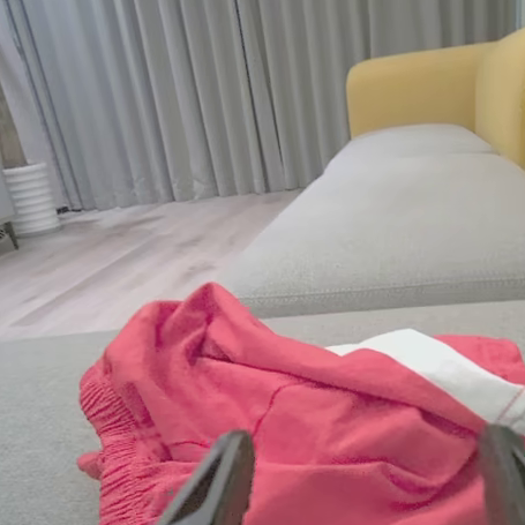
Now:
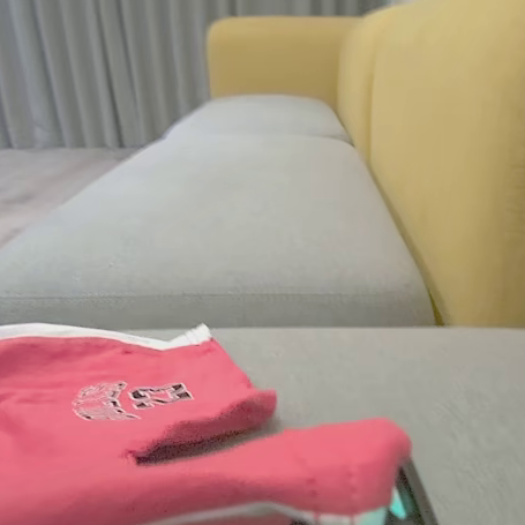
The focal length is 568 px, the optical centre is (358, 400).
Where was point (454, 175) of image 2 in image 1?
out of view
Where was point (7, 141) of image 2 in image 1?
[171, 195]
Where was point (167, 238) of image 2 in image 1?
[380, 240]
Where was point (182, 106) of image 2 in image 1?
[322, 149]
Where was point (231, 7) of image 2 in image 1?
[365, 53]
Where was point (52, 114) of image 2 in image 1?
[208, 168]
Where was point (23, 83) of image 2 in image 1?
[184, 143]
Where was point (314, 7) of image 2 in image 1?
[444, 40]
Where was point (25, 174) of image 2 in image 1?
[191, 221]
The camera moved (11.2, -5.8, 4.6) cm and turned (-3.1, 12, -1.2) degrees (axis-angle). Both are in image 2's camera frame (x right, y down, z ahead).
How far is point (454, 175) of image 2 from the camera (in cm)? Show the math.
In image 1: out of view, so can't triangulate
Depth by eye ~ 69.2 cm
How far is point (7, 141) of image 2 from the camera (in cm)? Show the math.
In image 1: (171, 195)
Lens distortion: too large to triangulate
Depth by eye ~ 335.2 cm
